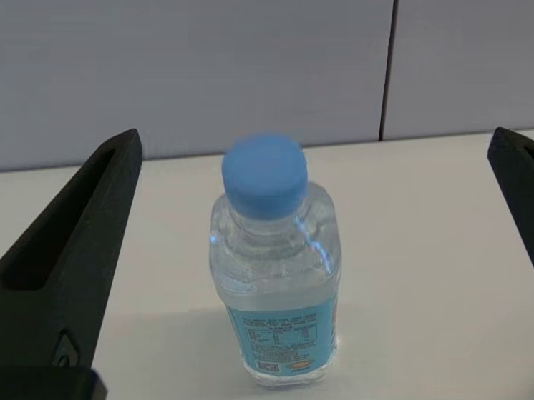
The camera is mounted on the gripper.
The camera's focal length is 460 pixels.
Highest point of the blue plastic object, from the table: 7.0 inches
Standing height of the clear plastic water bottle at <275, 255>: 7.0 inches
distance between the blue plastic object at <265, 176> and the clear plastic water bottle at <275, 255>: 1.5 inches
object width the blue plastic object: 1.2 inches
